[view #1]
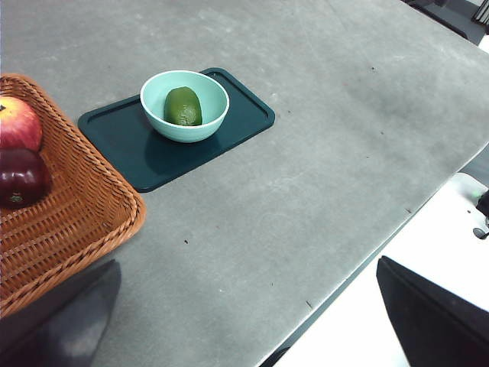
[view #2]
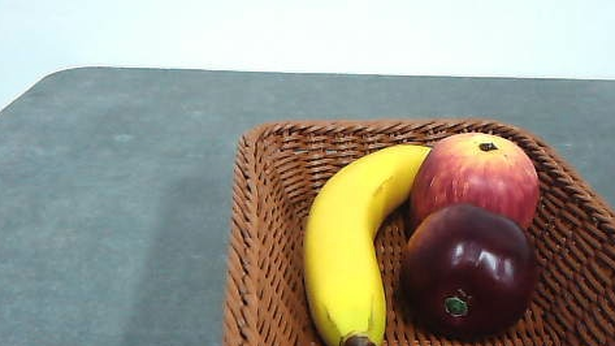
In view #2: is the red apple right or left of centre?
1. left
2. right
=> 2
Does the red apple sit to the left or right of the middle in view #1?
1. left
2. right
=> 1
